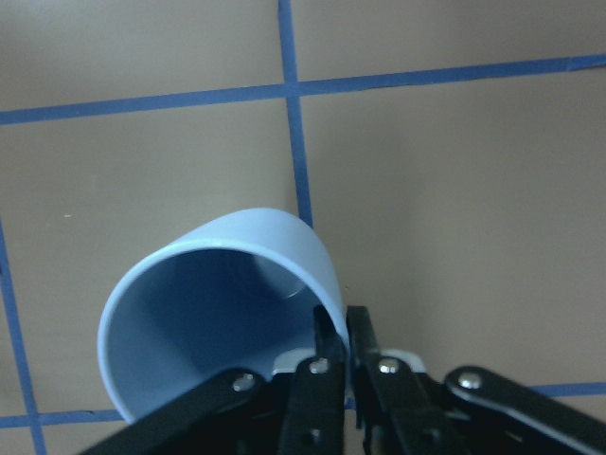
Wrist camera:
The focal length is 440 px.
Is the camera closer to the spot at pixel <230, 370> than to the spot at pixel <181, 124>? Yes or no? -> yes
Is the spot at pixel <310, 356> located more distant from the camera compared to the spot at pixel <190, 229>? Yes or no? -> no
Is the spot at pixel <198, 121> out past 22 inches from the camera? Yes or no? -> no
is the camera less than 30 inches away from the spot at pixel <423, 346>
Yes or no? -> yes
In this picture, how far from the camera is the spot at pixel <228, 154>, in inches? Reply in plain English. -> The depth is 12.9 inches.
